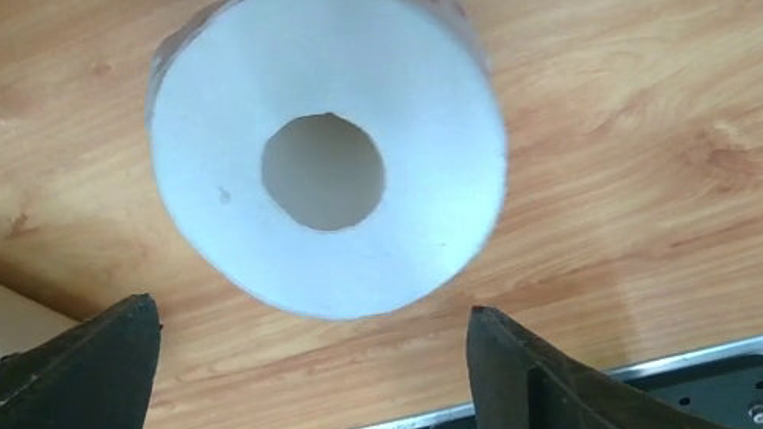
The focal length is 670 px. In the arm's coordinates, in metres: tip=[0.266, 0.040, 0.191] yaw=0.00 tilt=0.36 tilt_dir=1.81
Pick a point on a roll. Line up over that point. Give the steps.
Roll: at (326, 120)
Spot straight below the gripper: (337, 183)
Error right in the picture ~ -0.003 m
Error up in the picture ~ 0.020 m
Picture right, in the arm's axes = (cos(yaw), sin(yaw)) = (cos(0.00), sin(0.00)) = (1.000, 0.000)
Picture up, in the arm's axes = (-sin(yaw), cos(yaw)) = (0.000, 1.000)
Move = error right * picture right + error up * picture up = -0.003 * (1.000, 0.000) + 0.020 * (0.000, 1.000) = (-0.003, 0.020) m
Target = tip + move = (0.266, 0.040) + (-0.003, 0.020) = (0.263, 0.060) m
Length of the move = sqrt((-0.003)**2 + 0.020**2) = 0.02022 m
Lined up to begin with (within 0.02 m)? 0.02022 >= 0.02, so no
